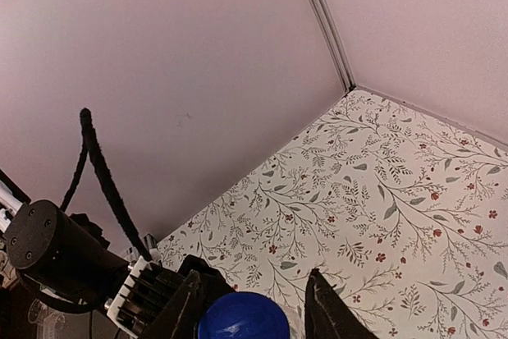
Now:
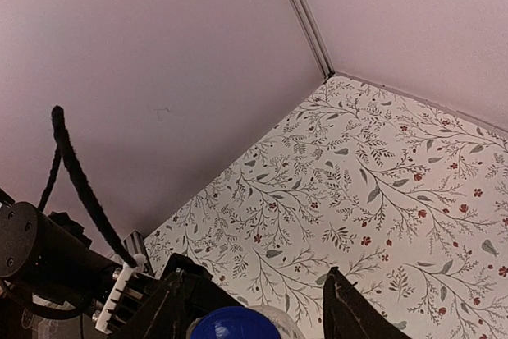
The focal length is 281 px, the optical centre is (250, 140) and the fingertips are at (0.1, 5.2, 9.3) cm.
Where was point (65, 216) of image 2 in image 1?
[84, 217]
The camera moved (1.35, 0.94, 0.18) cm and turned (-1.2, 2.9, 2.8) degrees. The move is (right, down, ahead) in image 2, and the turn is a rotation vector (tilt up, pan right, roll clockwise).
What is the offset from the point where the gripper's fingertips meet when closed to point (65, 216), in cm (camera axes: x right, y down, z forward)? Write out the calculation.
Match in image 1: (84, 217)
Lens distortion: too large to triangulate
Estimated depth ≈ 21.6 cm
Right of the camera ≈ -17.3 cm
Down from the camera ≈ 7.1 cm
Offset = (right, down, depth) - fingertips = (-17.3, 7.1, 21.6) - (0.1, 5.2, 9.3) = (-17.4, 1.9, 12.3) cm
Between the fingers? no
